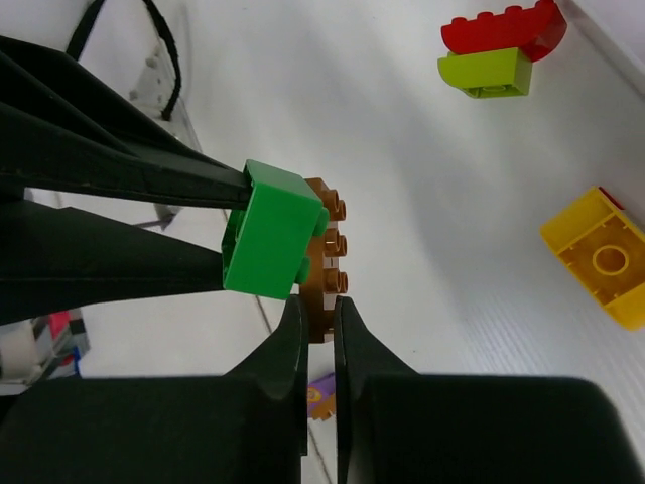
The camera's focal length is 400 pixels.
**Question:** The brown plate near column 325, row 264 — depth, in centimeters?
**Answer:** 13.8 cm.

**Question:** Which one is closer to the lens, the spot at pixel column 205, row 97 or the spot at pixel column 393, row 211, in this image?
**Answer:** The spot at pixel column 393, row 211.

**Question:** Tell me by how much the spot at pixel column 407, row 283 is farther from the camera than the spot at pixel column 80, row 191. [centimeters]
**Answer:** 21.9 cm.

**Question:** Give me the direct distance from the brown plate near column 325, row 264 to the spot at pixel column 533, row 191. [centimeters]
**Answer:** 16.9 cm.

**Question:** For the spot at pixel column 379, row 307 and the spot at pixel column 438, row 151, whose distance to the camera is larger?
**Answer:** The spot at pixel column 379, row 307.

**Question:** depth from camera for the spot at pixel column 533, row 191
[centimeters]
**Answer:** 24.2 cm.

**Question:** How far is it from the spot at pixel column 438, row 151 over to the spot at pixel column 393, row 211, in centimeters?
**Answer:** 5.6 cm.

